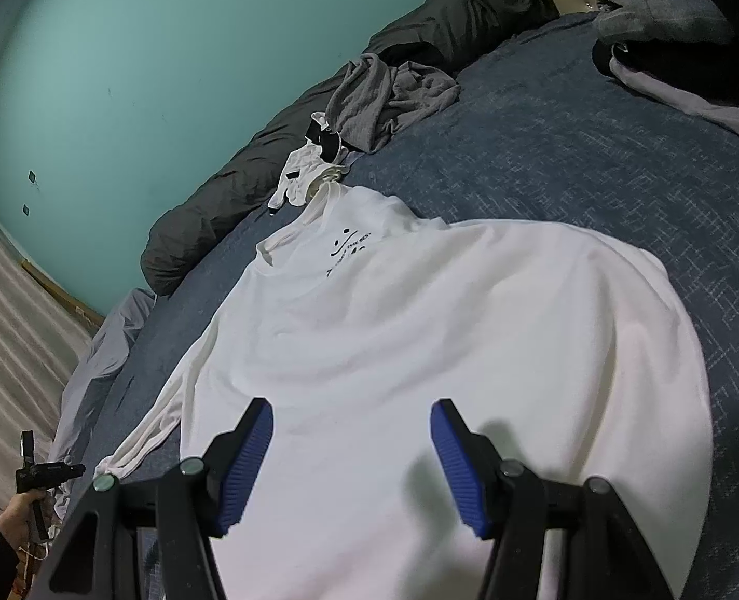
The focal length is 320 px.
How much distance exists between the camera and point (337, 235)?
0.37 metres

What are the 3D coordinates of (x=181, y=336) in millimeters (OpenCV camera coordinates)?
(-423, 77, 624)

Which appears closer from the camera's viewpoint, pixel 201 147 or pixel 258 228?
pixel 258 228

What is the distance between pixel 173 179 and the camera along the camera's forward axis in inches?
42.90

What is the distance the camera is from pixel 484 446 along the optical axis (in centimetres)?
8.5

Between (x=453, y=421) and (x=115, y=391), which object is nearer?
(x=453, y=421)

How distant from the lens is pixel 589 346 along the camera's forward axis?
99 mm

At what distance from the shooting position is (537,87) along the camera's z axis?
1.122 ft

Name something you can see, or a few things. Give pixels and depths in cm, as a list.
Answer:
- white shirt (430, 360): 18.5 cm

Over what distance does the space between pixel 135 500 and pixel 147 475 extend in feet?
1.48

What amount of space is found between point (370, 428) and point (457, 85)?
674 mm

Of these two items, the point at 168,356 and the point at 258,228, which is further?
the point at 258,228

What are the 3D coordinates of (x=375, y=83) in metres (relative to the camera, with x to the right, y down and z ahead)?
(0.019, -0.472, 0.573)

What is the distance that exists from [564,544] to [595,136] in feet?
1.03

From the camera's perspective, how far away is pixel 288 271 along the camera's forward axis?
1.372 ft

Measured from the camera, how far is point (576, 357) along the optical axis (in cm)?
10.1

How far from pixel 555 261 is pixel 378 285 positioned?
0.416 ft

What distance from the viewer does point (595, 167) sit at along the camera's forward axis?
7.62 inches
